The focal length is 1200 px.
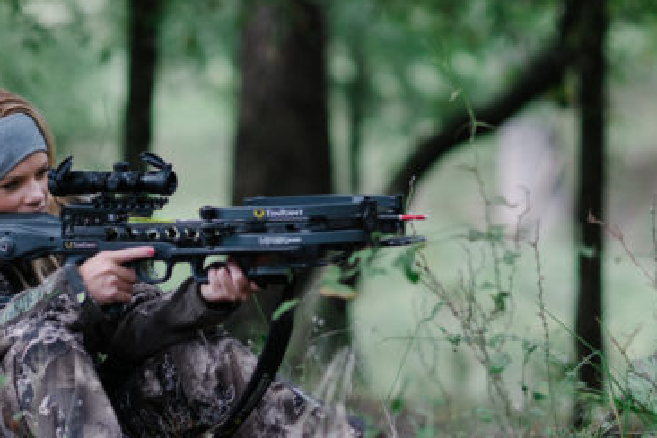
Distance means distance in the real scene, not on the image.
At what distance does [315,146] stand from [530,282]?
31.1ft

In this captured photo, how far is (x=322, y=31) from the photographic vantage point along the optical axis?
424 inches

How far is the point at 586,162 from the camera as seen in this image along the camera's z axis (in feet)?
28.7

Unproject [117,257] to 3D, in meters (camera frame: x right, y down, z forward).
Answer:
(-0.70, 0.13, 3.93)

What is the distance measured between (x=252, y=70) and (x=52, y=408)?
704cm

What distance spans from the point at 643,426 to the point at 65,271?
7.23ft

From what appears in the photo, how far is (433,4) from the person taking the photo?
1167 centimetres

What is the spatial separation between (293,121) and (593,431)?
20.5ft

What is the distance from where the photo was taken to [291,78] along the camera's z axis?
10.4 metres

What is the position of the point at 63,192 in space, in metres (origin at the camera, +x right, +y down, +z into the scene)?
(-0.91, -0.09, 4.09)

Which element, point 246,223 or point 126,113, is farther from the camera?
point 126,113

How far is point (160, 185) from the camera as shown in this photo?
13.1ft

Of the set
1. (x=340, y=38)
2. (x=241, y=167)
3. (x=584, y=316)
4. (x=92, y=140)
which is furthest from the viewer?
(x=340, y=38)

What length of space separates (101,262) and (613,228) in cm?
175

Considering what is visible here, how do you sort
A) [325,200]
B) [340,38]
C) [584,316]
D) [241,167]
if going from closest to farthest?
[325,200] → [584,316] → [241,167] → [340,38]

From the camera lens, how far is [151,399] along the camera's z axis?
4.24 meters

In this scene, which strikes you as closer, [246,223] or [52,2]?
[246,223]

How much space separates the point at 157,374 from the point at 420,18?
418 inches

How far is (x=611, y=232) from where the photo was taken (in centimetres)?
420

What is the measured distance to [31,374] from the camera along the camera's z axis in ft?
12.3

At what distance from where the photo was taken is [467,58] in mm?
19300

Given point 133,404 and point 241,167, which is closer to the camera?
point 133,404

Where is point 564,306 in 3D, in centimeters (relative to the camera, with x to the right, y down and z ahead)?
(376, 140, 1938)
